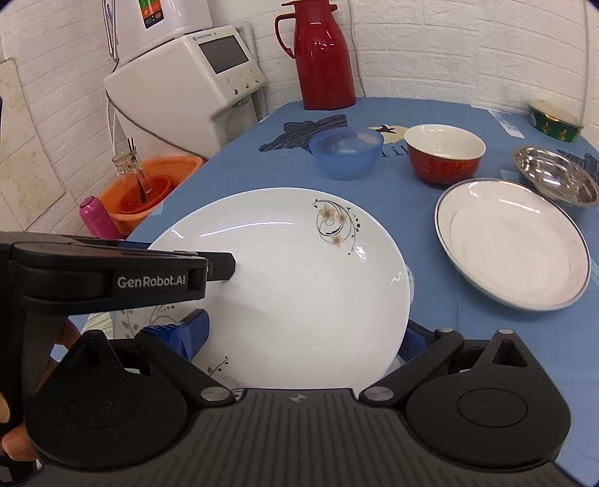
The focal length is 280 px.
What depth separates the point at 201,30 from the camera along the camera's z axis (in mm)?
536

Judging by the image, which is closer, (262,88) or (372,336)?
(372,336)

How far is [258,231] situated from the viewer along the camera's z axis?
0.609 ft

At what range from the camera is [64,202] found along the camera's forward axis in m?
0.650

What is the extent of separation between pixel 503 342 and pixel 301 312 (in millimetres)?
104

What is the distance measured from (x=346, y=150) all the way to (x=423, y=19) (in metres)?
0.467

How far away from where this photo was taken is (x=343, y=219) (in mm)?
169

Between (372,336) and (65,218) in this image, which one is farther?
(65,218)

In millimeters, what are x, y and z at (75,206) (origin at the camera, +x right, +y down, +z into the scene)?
(-733, -125, 693)

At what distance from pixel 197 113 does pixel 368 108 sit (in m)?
0.418

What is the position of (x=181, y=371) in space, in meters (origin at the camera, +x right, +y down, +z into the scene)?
(-0.031, 0.033, 0.063)

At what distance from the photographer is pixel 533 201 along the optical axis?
0.228 metres

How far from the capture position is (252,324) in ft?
0.486

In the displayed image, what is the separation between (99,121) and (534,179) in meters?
1.122

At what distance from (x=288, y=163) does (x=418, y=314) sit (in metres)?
0.307

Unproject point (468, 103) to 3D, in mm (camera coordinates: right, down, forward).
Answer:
(438, -365, 558)

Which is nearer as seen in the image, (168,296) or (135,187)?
(168,296)

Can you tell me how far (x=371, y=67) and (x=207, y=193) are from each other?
53.9 cm

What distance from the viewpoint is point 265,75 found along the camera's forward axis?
71.4cm

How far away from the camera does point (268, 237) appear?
7.20 inches

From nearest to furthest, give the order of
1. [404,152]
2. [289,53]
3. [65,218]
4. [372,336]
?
[372,336] < [404,152] < [289,53] < [65,218]

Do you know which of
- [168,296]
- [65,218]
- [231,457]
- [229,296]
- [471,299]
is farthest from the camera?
[65,218]

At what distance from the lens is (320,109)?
0.621 metres
